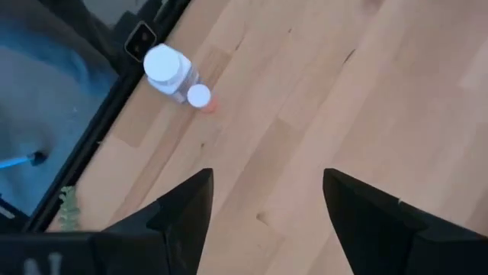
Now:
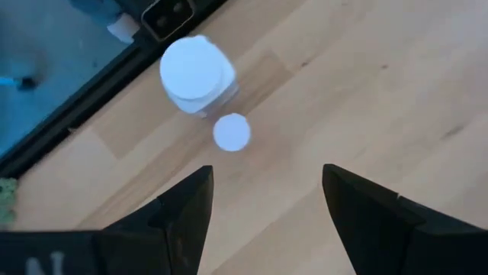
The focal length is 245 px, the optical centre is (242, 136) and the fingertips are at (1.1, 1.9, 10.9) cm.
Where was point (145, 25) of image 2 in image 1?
[129, 53]
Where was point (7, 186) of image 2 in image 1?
[68, 191]
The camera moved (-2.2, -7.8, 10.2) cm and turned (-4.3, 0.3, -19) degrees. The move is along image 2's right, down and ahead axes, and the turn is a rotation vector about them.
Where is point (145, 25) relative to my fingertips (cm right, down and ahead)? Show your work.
Same point in image 1: (129, 53)
Lens distortion: small
Without the rotation = (129, 53) rotated by (4.3, -0.3, 19) degrees = (161, -2)
Disparity in y = -2 − 25 = -27 px
Pixels from centre = -2 − 136 = -138 px
Depth = (focal length × move down − pixels from centre × move ahead) ÷ disparity = (245 × (-7.8) − (-138) × 10.2) ÷ (-27) = (-1911 − (-1407.6)) ÷ (-27) = -503.4 ÷ (-27) = 18.6 cm
Right of the camera = (x − centre x) × depth ÷ focal length = (145 − 242) × 18.6 ÷ 245 = -7.4 cm
Down from the camera = (y − centre y) × depth ÷ focal length = (25 − 136) × 18.6 ÷ 245 = -8.4 cm
Offset = (right, down, depth) − fingertips = (-7.4, -8.4, 18.6) − (1.1, 1.9, 10.9) = (-8.5, -10.3, 7.7) cm
Would the fingertips close on that exact spot? no
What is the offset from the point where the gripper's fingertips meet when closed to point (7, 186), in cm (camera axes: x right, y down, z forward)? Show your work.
Same point in image 1: (68, 191)
Lens distortion: small
Without the rotation = (68, 191) rotated by (4.3, -0.3, 19) degrees = (62, 113)
Disparity in y = 113 − 186 = -73 px
Pixels from centre = 113 − 136 = -23 px
Depth = (focal length × move down − pixels from centre × move ahead) ÷ disparity = (245 × (-7.8) − (-23) × 10.2) ÷ (-73) = (-1911 − (-234.6)) ÷ (-73) = -1676.4 ÷ (-73) = 23.0 cm
Right of the camera ≈ -22.3 cm
Down from the camera ≈ 4.8 cm
Offset = (right, down, depth) − fingertips = (-22.3, 4.8, 23.0) − (1.1, 1.9, 10.9) = (-23.4, 2.9, 12.1) cm
Would the fingertips close on that exact spot? no
